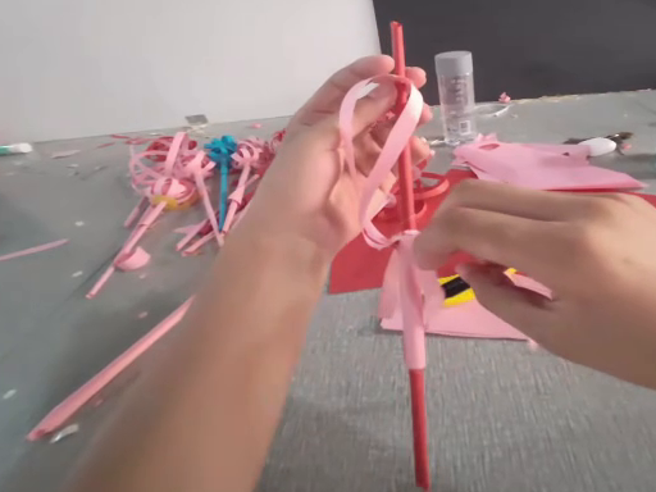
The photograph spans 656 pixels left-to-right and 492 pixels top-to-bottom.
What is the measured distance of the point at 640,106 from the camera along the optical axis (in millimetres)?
631

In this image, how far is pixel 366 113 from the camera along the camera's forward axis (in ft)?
0.68

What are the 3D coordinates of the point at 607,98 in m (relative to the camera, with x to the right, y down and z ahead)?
(0.586, -0.396, 0.692)

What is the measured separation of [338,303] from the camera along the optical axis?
437 mm

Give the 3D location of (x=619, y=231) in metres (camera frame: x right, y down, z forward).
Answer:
(0.094, -0.005, 0.118)

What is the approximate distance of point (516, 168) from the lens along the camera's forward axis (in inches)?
20.58

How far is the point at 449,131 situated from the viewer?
24.32 inches

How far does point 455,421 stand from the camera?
0.32 meters

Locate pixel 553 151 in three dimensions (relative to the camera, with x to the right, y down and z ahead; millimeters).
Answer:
(348, -185, 549)

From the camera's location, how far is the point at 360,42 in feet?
2.49

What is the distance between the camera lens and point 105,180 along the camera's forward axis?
0.86 meters

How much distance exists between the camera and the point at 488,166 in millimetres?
556
